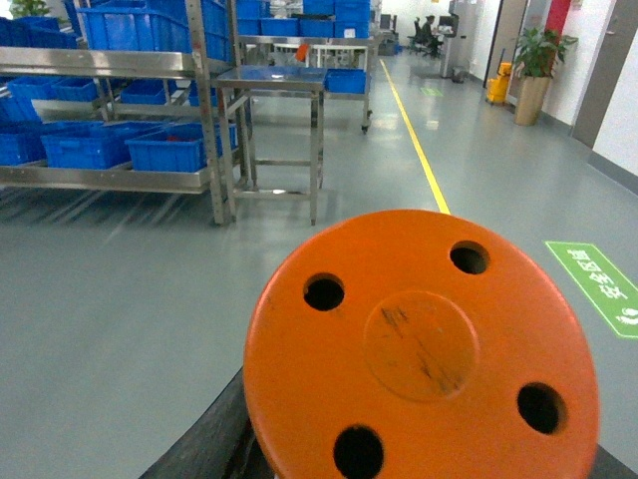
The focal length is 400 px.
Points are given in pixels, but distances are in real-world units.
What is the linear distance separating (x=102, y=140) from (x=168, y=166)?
369mm

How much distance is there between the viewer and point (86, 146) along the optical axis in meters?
2.023

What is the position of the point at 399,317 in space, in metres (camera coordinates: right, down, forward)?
(0.014, 0.013, 0.078)

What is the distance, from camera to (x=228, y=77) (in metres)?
2.025

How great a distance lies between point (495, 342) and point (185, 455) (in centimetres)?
6.0

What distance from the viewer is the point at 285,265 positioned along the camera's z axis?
89mm

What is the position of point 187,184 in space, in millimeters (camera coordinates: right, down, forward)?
(-703, -328, 2028)

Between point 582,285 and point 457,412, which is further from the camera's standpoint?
point 582,285

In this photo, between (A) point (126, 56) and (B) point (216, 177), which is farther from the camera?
(B) point (216, 177)

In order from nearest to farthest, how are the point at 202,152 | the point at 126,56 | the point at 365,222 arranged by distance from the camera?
the point at 365,222 < the point at 126,56 < the point at 202,152

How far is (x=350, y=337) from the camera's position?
0.077 m

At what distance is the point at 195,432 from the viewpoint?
7.7 centimetres

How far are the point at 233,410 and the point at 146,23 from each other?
6.620ft

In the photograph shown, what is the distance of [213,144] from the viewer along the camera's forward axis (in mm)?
2060

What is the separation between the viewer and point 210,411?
83 mm

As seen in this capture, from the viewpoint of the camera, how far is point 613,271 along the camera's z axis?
198.9cm

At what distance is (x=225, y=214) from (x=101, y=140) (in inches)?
29.54

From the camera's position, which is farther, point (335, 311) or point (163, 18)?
point (163, 18)

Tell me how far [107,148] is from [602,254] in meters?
2.668

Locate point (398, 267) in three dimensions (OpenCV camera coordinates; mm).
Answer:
(15, 4, 83)

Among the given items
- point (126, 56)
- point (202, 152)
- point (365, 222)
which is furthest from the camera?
point (202, 152)

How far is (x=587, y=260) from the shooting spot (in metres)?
2.073

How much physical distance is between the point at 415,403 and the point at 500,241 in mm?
39
